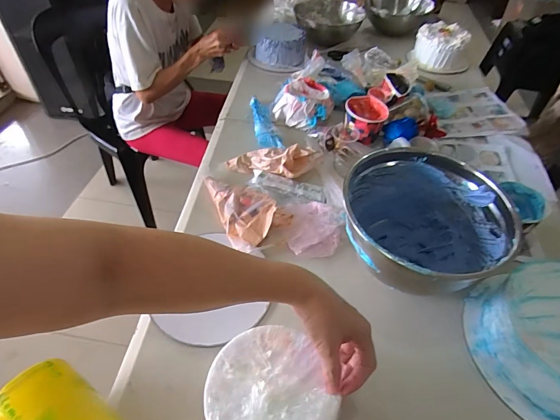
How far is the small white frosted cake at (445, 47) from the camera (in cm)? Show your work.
Edges: (414, 42), (470, 42)
True size ≈ 17.0 cm
Size in the image = 470 - 414 = 56 px
Focal length ≈ 360 px
Depth = focal length * true size / size in the image = 360 * 17.0 / 56 = 109.3 cm
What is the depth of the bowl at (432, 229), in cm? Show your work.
Edges: (344, 224), (521, 224)
True size ≈ 28.4 cm
Size in the image = 521 - 344 = 177 px
Depth = focal length * true size / size in the image = 360 * 28.4 / 177 = 57.8 cm
